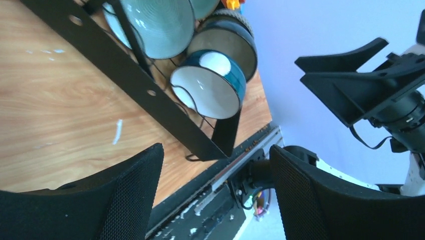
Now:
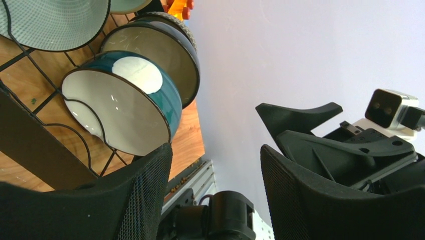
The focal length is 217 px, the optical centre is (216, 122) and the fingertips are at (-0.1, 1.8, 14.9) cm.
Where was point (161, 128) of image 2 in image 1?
[233, 97]
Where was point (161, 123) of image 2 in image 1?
[233, 94]
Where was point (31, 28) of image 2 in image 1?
[153, 47]
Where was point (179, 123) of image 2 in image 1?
[245, 94]
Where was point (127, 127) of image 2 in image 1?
[209, 100]
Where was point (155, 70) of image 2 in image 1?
[224, 58]
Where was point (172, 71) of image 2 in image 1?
[235, 55]
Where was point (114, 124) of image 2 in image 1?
[200, 99]
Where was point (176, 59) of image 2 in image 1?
[238, 45]
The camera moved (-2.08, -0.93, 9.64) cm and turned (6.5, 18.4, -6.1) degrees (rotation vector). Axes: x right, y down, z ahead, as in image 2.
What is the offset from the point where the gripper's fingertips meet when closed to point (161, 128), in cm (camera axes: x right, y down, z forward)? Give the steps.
In image 1: (233, 97)
Lens distortion: small
Corrected for the turn = (233, 97) rotated by (-6.5, -18.4, 6.1) degrees = (164, 120)
Parallax in y = 120 - 128 = -8 px, too small to triangulate
Depth by eye: about 20.5 cm
Right of the camera = (x - centre x) * depth / focal length = (161 - 216) * 20.5 / 217 = -5.2 cm
Down from the camera = (y - centre y) * depth / focal length = (128 - 122) * 20.5 / 217 = 0.6 cm
From the fingertips = (right, down, depth) - fingertips = (-5.2, 0.6, 20.5) - (-0.1, 1.8, 14.9) = (-5.1, -1.2, 5.6) cm
Between the fingers? no
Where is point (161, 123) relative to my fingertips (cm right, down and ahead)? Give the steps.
In image 1: (233, 94)
Lens distortion: small
Corrected for the turn = (233, 94) rotated by (-6.5, -18.4, 6.1) degrees = (164, 117)
Parallax in y = 117 - 123 = -6 px, too small to triangulate
Depth by eye: about 19.8 cm
Right of the camera = (x - centre x) * depth / focal length = (161 - 216) * 19.8 / 217 = -5.0 cm
Down from the camera = (y - centre y) * depth / focal length = (123 - 122) * 19.8 / 217 = 0.1 cm
From the fingertips = (right, down, depth) - fingertips = (-5.0, 0.1, 19.8) - (-0.1, 1.8, 14.9) = (-4.9, -1.7, 4.9) cm
Between the fingers? no
